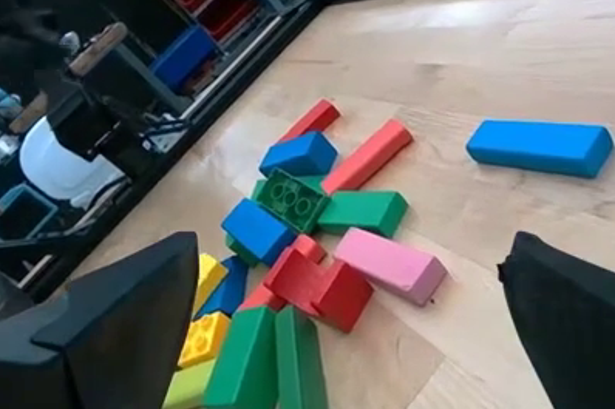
If a robot wrongly reported which side of the blue brick near (303,155) the blue block near (564,148) is on, what did it report, right or left?
Answer: Left.
If something struck the blue block near (564,148) on its left as seen in the photo, would the blue block near (564,148) move toward the edge or the middle of the frame?
Answer: The edge.
Suppose someone insists the long red block near (383,145) is not closer to the camera than the blue block near (564,148). Are they right or wrong?
Answer: Right.
Which wording, farther from or closer to, turns 'the long red block near (383,145) is ___ the lens than the blue block near (564,148)' into an incorrect statement?
Answer: Closer to.
